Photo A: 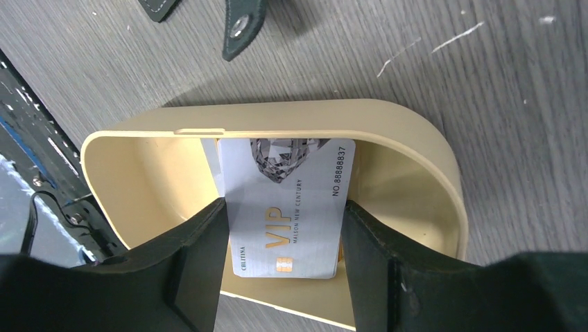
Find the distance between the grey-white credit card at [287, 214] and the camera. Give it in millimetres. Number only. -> 135
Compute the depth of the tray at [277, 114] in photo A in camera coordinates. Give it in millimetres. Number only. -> 121
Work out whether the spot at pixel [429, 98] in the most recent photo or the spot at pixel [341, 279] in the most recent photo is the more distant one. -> spot at pixel [341, 279] in the most recent photo
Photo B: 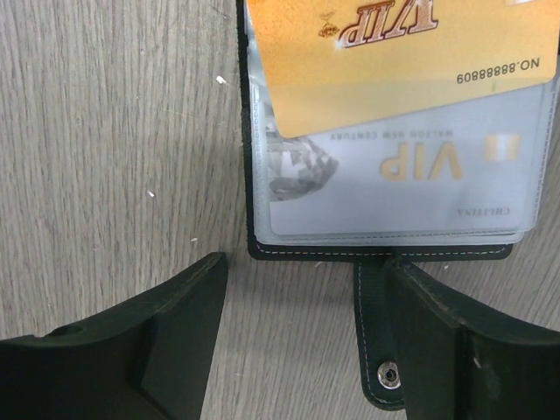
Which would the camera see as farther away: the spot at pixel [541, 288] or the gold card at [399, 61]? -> spot at pixel [541, 288]
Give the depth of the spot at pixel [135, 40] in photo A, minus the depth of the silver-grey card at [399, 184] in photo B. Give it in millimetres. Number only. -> 40
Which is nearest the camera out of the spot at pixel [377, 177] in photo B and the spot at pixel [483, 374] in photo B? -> spot at pixel [483, 374] in photo B
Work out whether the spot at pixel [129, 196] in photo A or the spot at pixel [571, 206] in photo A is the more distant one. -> spot at pixel [129, 196] in photo A
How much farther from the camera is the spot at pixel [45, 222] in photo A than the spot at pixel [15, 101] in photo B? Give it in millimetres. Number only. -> 206
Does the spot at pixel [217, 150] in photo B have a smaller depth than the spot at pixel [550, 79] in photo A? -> No
